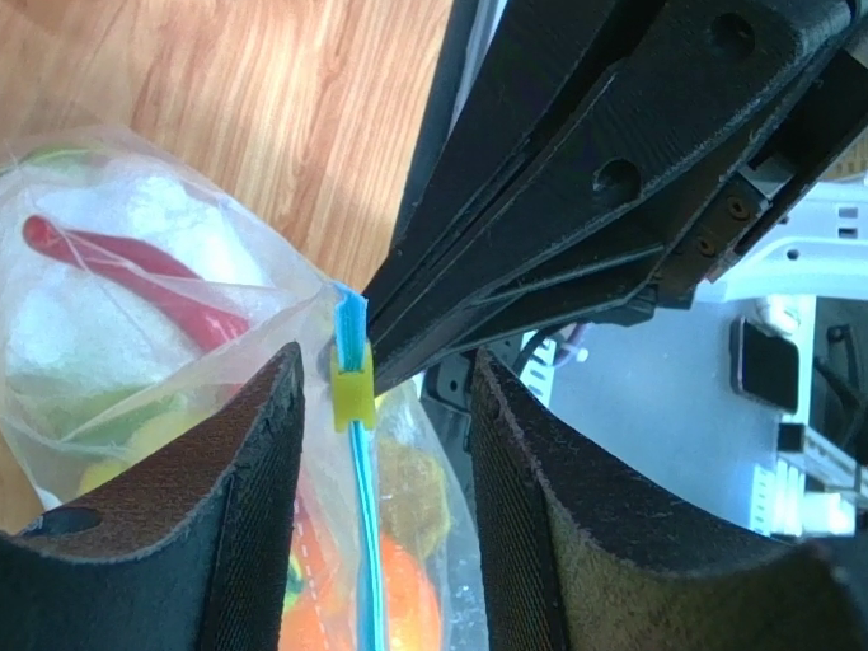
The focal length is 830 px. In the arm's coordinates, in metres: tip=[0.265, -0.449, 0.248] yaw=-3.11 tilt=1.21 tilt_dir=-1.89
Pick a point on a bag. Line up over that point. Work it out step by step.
Bag: at (145, 293)
Where the gripper would land: (63, 386)
Gap right in the picture ≈ 0.016 m
Gap up in the picture ≈ 0.030 m
Picture right, in the arm's axes = (cos(yaw), sin(yaw)) = (cos(-3.11), sin(-3.11)) = (-1.000, -0.032)
Picture up, in the arm's axes = (-sin(yaw), cos(yaw)) = (0.032, -1.000)
Move = gap right × picture right + gap up × picture up = 0.016 × (-1.000, -0.032) + 0.030 × (0.032, -1.000) = (-0.015, -0.031) m
New position = tip + move = (0.265, -0.449) + (-0.015, -0.031) = (0.250, -0.480) m
Length of the move = √((-0.015)² + (-0.031)²) = 0.034 m
Already lined up (within 0.02 m)? 0.034 ≥ 0.02, so no
